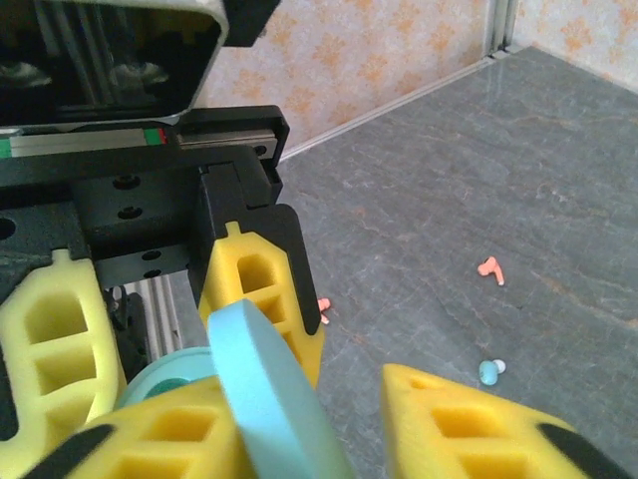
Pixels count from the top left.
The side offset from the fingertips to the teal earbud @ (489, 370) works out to 0.152 meters right.
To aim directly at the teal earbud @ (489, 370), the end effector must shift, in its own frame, down.
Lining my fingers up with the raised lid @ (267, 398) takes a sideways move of 0.010 meters left.
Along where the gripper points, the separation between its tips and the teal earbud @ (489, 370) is 0.195 meters.
